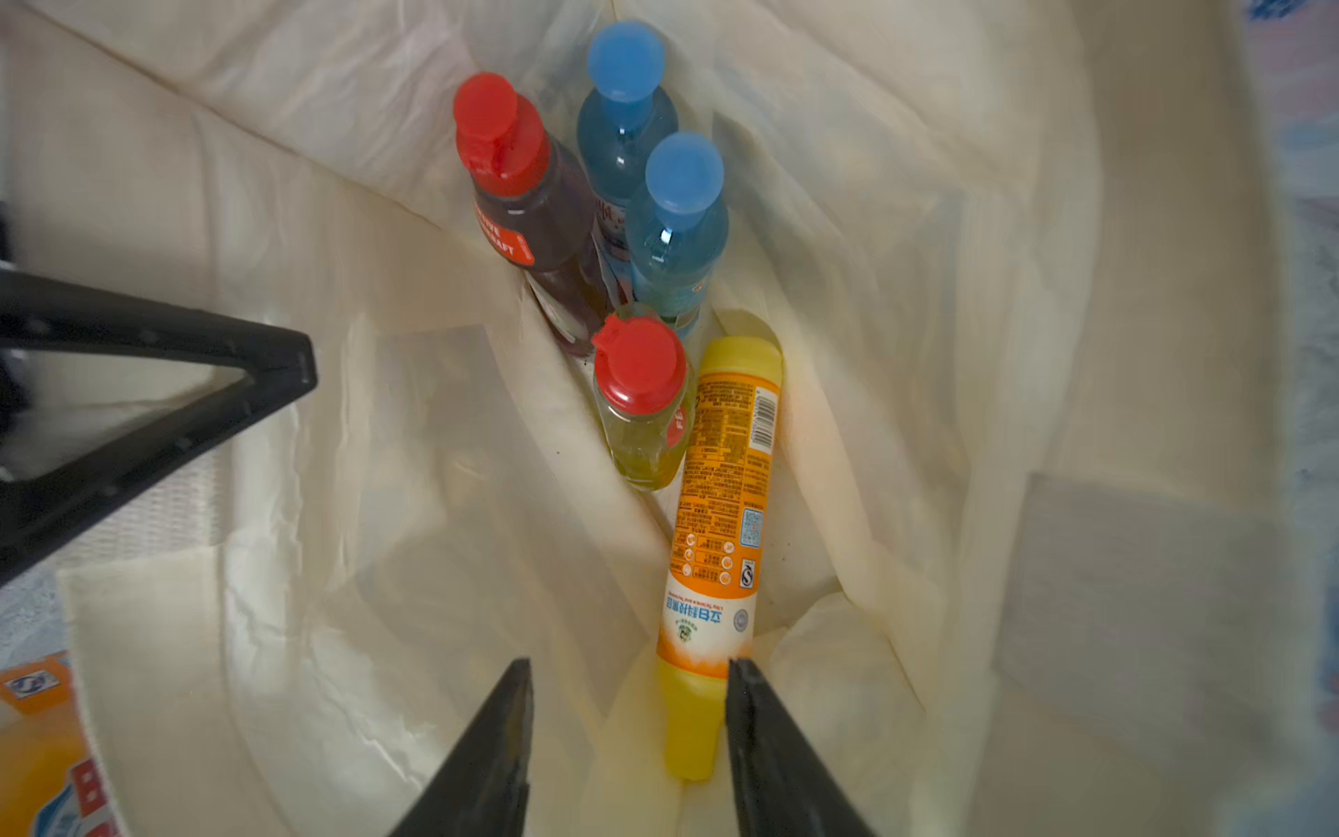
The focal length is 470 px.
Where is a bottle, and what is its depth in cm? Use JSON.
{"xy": [732, 443], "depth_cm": 29.0}
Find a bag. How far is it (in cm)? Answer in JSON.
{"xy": [323, 652], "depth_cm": 17.5}
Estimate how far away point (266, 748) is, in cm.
15.5
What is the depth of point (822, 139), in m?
0.17
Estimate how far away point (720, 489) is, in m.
0.29
